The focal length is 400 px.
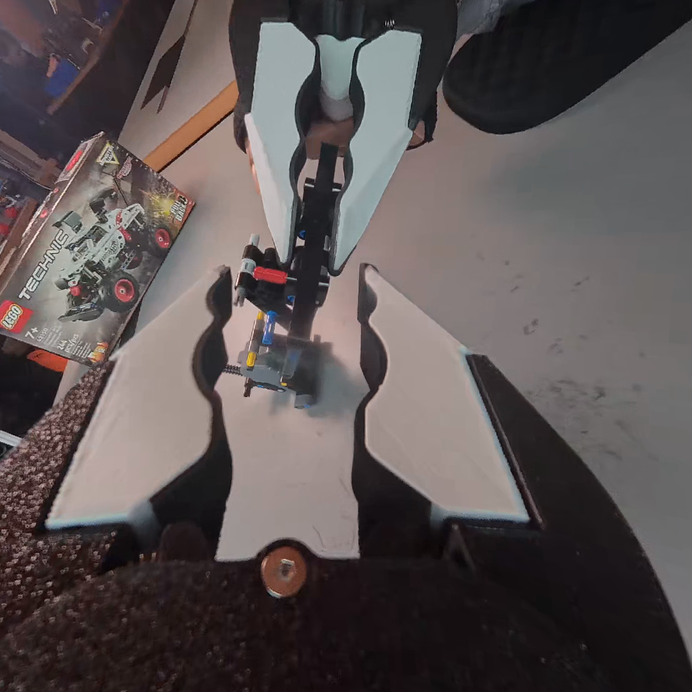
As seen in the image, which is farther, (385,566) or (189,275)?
(189,275)

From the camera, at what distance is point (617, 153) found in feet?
0.805

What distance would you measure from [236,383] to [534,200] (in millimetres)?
264

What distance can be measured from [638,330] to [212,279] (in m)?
0.201

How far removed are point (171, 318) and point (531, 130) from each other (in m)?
0.289

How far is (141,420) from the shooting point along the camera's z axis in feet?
0.246

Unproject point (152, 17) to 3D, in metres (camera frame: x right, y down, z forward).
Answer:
(-1.635, -2.760, 3.000)

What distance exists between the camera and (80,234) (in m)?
0.438

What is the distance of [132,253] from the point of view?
1.594ft

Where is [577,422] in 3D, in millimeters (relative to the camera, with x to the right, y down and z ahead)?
(107, 35, 207)

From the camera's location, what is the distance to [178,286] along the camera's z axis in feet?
1.553

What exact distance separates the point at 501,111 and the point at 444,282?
5.13 inches

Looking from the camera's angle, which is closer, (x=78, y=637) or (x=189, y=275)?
(x=78, y=637)

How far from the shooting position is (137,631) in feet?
0.153

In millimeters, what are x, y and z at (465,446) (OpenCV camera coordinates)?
(21, 18, 78)

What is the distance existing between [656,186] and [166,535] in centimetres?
27.8

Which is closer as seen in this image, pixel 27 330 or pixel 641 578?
pixel 641 578

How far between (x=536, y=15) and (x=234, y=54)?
0.864 feet

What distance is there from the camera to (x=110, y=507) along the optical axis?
0.061 m

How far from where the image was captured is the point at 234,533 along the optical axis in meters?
0.288

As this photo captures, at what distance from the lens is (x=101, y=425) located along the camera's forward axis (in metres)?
0.073
